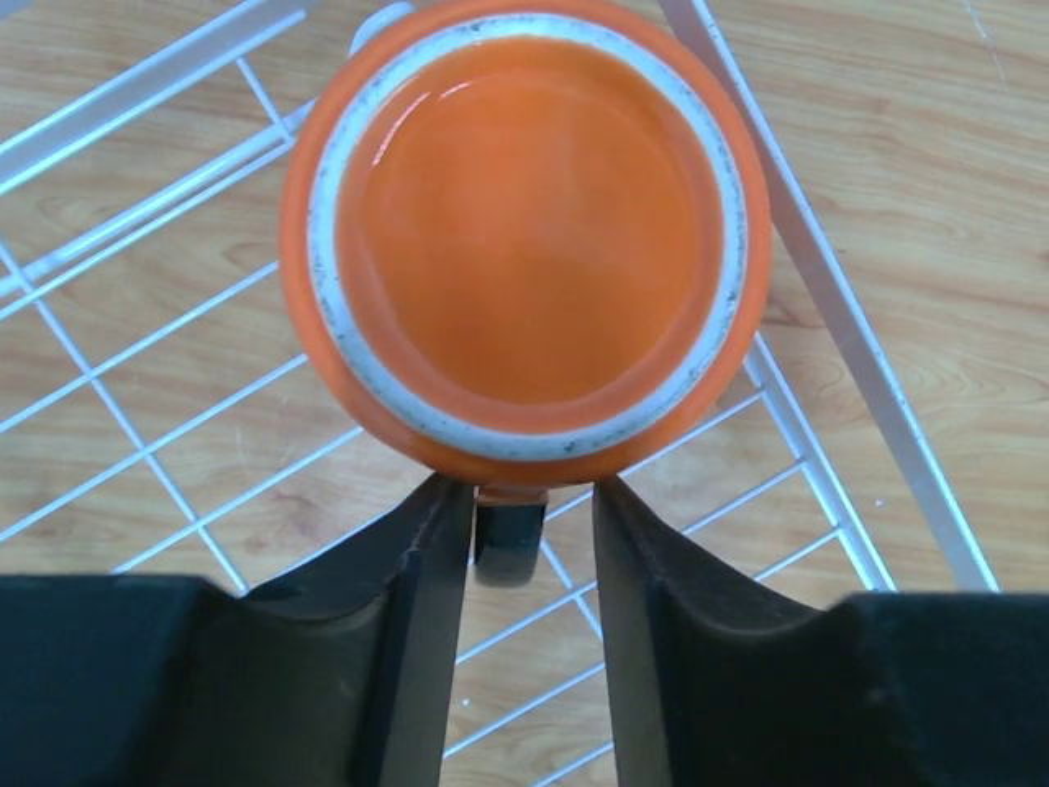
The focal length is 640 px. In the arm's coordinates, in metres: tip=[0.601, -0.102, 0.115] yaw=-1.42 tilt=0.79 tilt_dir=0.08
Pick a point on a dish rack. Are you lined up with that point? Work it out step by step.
Dish rack: at (831, 304)
Where the gripper would land, going straight down: (531, 478)
Gap right in the image: about 0.117 m
Gap up in the image: about 0.049 m
Image right, in the arm's axes = (cos(yaw), sin(yaw)) = (cos(-1.42), sin(-1.42)) = (0.150, -0.989)
Image up, in the arm's axes = (-sin(yaw), cos(yaw)) = (0.989, 0.150)
Move = gap right * image right + gap up * image up = 0.117 * (0.150, -0.989) + 0.049 * (0.989, 0.150) = (0.066, -0.108) m
New position = tip + move = (0.601, -0.102) + (0.066, -0.108) = (0.667, -0.210) m
Distance to move = sqrt(0.066^2 + (-0.108)^2) = 0.127 m
Lined up (within 0.02 m)? 0.127 >= 0.02, so no
